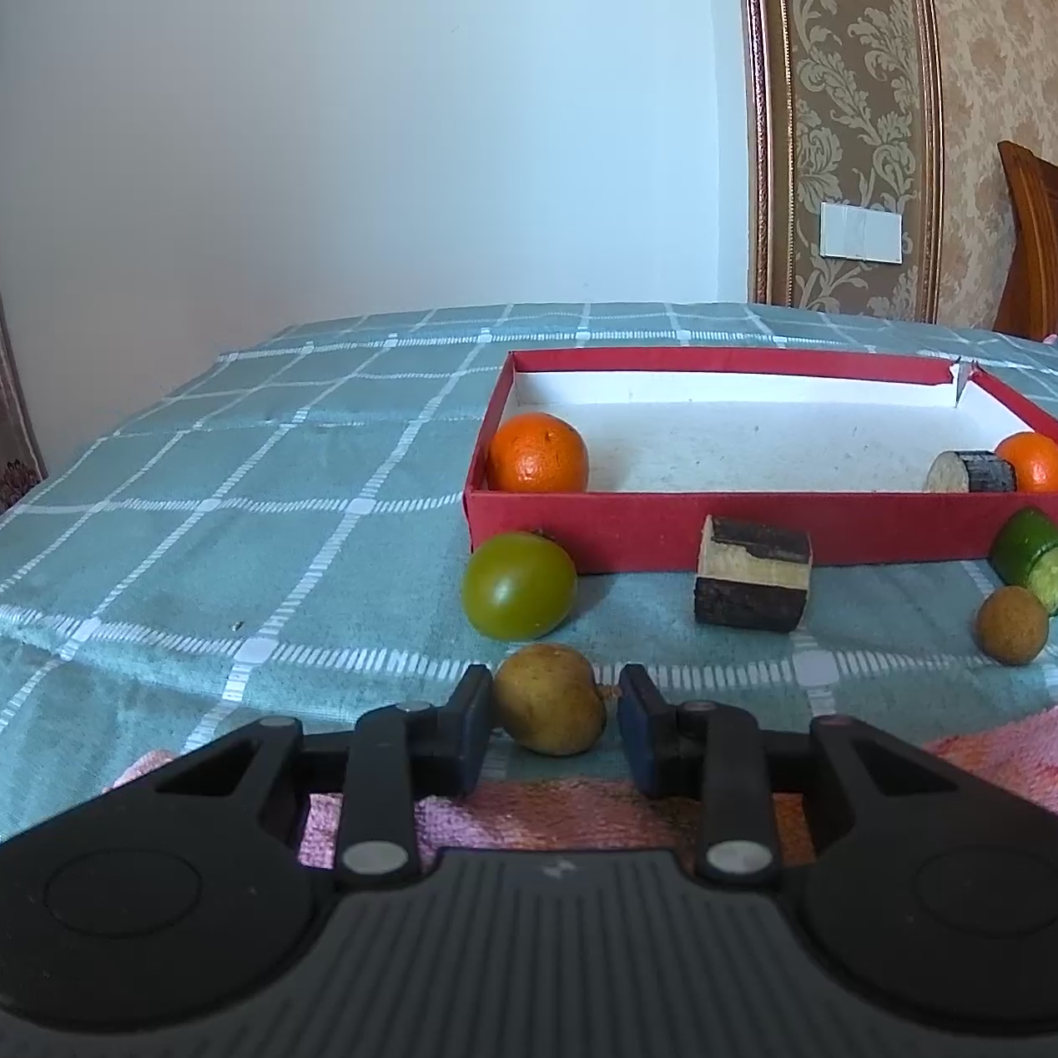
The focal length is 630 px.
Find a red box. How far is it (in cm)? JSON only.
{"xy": [641, 535], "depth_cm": 21.1}
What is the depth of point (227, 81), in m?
0.62
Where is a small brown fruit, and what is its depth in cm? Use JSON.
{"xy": [1010, 624], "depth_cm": 15.7}
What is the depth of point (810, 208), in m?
0.81
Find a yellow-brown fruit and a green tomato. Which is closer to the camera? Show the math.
Yellow-brown fruit: pixel (549, 699), depth ≈ 14.3 cm
Green tomato: pixel (519, 584), depth ≈ 17.9 cm
Compare the depths: 14.3 < 17.9
Answer: yellow-brown fruit
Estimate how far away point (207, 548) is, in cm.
24.8
